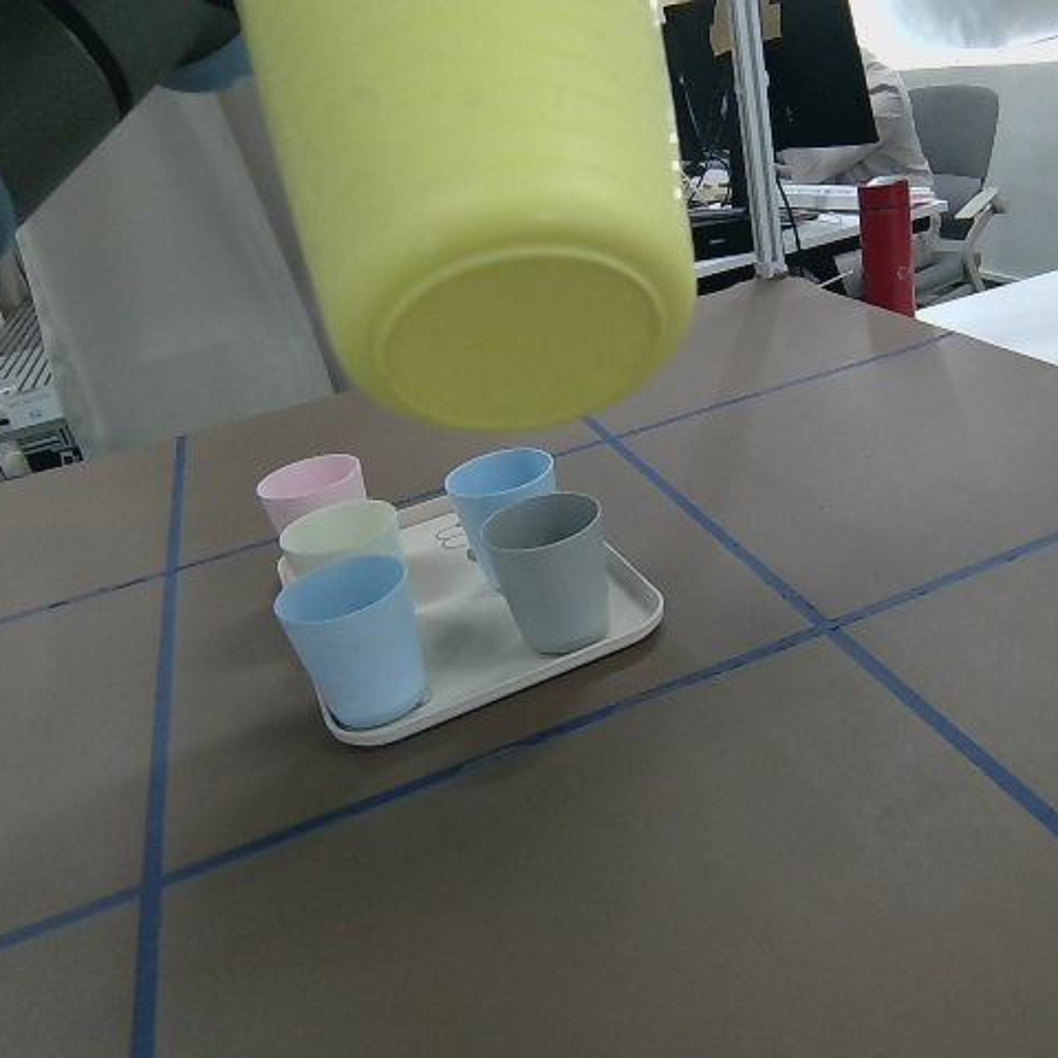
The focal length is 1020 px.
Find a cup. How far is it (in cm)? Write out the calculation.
Pixel: (547, 545)
Edge pixels: (533, 496), (583, 647)
Span in the image = √((583 − 533)² + (647 − 496)²) = 159 px
Physical span ≈ 10.3 cm
Depth = focal length × physical span ÷ span in the image = 1020 × 10.3 ÷ 159 = 66.1 cm
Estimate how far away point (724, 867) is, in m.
0.47
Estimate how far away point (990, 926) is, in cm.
41.8
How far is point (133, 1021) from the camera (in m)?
0.44
